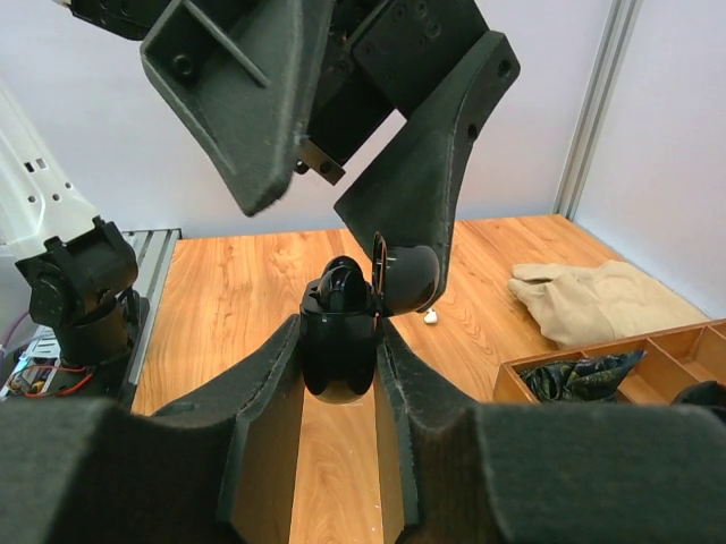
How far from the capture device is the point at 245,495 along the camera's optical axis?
6.4cm

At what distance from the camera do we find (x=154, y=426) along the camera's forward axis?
0.136 ft

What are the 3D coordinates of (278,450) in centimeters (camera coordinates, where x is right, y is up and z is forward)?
(-1.7, -3.7, 9.0)

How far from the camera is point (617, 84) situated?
0.731m

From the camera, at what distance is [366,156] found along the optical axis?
2.444 ft

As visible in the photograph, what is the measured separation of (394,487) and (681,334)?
1.787 ft

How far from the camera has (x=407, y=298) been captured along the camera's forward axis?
115mm

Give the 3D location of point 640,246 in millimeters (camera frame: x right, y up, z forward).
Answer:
(458, 37, 714)

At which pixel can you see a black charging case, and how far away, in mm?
(337, 351), 108 mm

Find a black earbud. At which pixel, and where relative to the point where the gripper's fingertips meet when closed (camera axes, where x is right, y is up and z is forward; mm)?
(339, 283), offset (1, 16, -39)

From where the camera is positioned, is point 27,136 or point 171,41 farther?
point 27,136

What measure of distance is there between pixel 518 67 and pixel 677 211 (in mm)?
610

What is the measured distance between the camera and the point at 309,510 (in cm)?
34.4

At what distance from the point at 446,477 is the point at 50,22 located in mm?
741

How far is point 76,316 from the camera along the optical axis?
0.400 m

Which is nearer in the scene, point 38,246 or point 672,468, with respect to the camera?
point 672,468

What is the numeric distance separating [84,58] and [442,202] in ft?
2.124

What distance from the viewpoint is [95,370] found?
1.465 ft

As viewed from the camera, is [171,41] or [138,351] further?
[138,351]
